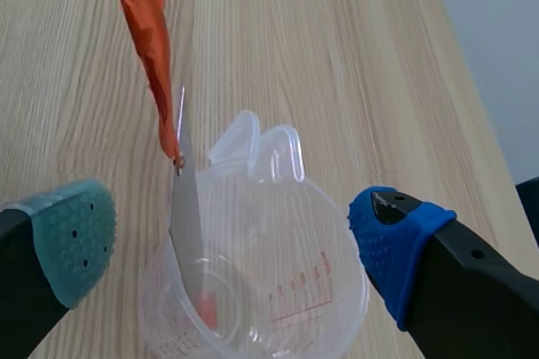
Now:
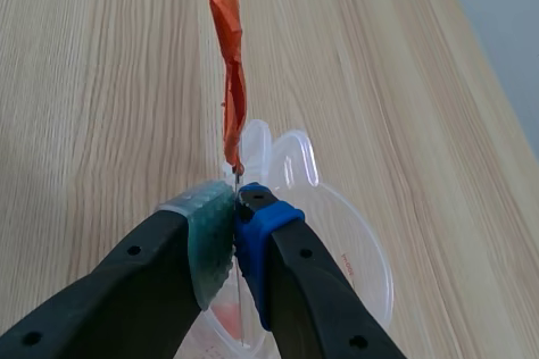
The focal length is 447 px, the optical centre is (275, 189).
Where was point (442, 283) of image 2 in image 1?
hidden
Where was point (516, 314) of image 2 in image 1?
hidden
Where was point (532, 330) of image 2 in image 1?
hidden
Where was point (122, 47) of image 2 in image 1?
[115, 25]
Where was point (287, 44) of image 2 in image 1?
[280, 40]
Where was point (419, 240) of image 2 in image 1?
hidden
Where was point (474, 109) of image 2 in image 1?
[456, 122]
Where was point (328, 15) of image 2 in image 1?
[323, 15]
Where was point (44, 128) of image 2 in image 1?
[30, 100]
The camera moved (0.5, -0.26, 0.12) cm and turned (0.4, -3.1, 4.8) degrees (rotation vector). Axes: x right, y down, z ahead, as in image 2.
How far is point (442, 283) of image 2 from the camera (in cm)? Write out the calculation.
Match in image 1: hidden, so can't triangulate
Depth ≈ 33.9 cm
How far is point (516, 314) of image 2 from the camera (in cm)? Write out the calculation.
Match in image 1: hidden, so can't triangulate
Depth ≈ 35.7 cm
